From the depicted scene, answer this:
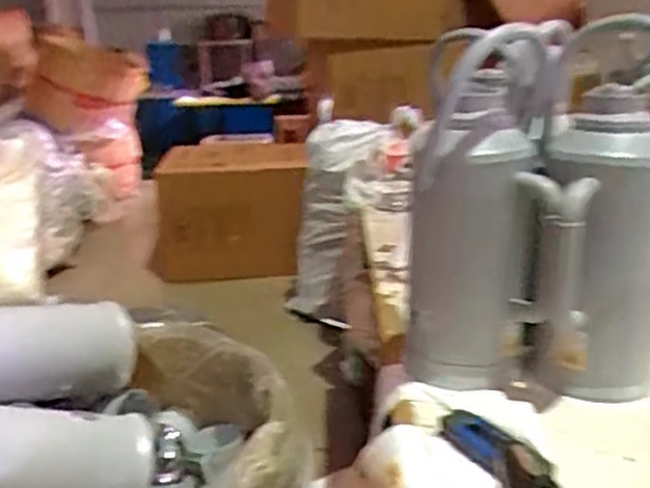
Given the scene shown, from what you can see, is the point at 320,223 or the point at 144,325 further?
the point at 320,223

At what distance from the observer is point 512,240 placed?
855 mm

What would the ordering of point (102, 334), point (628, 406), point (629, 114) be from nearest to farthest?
point (629, 114), point (628, 406), point (102, 334)

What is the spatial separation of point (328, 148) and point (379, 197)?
72.0cm

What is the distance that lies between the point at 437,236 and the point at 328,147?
1.696 meters

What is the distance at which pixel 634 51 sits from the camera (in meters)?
1.112

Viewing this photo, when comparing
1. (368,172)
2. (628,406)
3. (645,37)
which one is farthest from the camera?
(368,172)

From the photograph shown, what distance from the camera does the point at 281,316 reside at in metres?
2.909

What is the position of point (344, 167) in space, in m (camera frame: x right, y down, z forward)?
(0.060, -0.239, 2.117)

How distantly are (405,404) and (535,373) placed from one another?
183 mm

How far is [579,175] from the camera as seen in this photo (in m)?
0.784

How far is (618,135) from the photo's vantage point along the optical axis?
771 millimetres

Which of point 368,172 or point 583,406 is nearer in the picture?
point 583,406

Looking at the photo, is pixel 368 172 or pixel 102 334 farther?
pixel 368 172

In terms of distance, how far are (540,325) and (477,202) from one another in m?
0.185

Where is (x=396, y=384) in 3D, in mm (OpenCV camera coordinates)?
(97, 193, 923)

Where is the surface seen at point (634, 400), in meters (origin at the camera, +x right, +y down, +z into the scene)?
(0.388, 0.196, 0.845)

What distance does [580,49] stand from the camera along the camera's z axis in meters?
1.030

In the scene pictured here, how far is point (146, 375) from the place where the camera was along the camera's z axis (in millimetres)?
1333

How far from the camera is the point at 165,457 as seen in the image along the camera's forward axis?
49.86 inches

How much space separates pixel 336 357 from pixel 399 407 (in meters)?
1.456

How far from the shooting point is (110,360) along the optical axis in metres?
1.226

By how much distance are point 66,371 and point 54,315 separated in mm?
119
